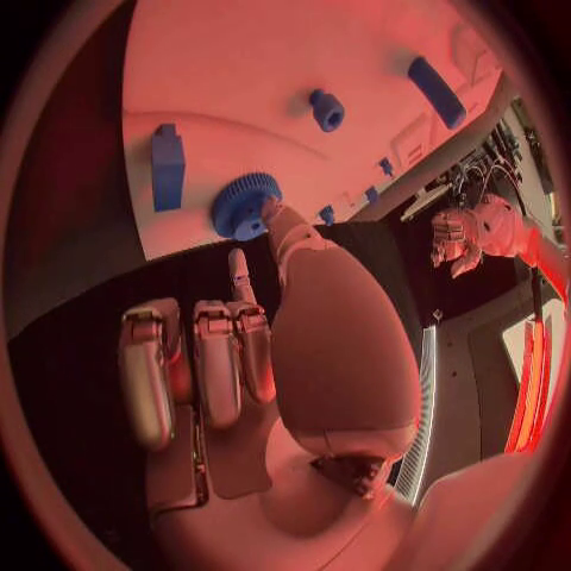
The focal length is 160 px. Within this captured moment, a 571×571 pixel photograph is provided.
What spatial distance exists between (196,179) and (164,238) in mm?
56

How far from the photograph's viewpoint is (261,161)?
94mm

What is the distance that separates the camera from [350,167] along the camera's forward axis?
0.487 ft

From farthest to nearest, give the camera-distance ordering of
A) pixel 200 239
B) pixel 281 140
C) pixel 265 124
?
pixel 200 239, pixel 281 140, pixel 265 124

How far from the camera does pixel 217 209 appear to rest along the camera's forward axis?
106 mm

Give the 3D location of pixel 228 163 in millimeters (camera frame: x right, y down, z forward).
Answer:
(-31, -59, 83)

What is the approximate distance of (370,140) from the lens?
0.375ft

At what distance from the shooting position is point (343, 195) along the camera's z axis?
0.21 meters

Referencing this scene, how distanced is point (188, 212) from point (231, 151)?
0.159 feet

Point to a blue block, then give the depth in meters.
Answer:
(168,164), 0.043 meters

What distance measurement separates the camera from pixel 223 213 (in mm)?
107

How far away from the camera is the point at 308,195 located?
0.559 ft

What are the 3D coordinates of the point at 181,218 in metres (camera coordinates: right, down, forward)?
(-0.073, -0.039, 0.100)

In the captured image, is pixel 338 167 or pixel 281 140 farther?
pixel 338 167

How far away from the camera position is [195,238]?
13.3 cm

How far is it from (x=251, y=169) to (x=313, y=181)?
76 millimetres

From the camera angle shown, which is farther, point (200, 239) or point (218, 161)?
point (200, 239)

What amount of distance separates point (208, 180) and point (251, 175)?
1.18 inches
